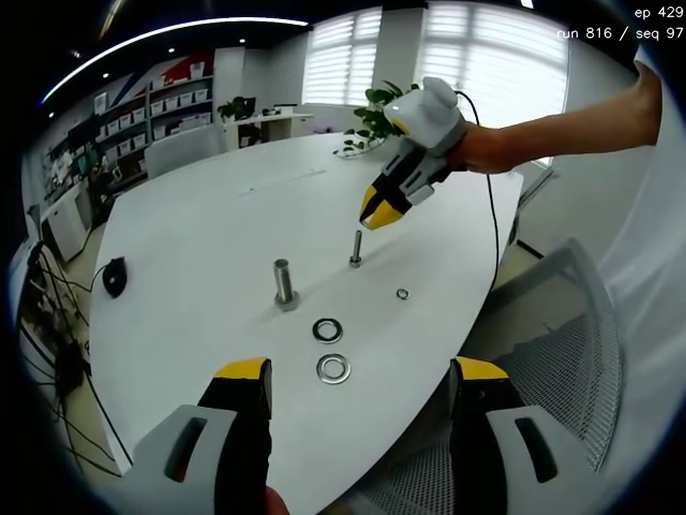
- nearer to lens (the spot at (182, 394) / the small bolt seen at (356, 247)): the spot at (182, 394)
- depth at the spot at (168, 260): 0.317 m
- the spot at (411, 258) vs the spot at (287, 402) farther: the spot at (411, 258)
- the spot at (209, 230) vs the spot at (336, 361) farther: the spot at (209, 230)
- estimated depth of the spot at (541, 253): 1.914 m
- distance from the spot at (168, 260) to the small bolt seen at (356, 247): 0.347 m
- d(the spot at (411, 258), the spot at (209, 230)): 0.402 m
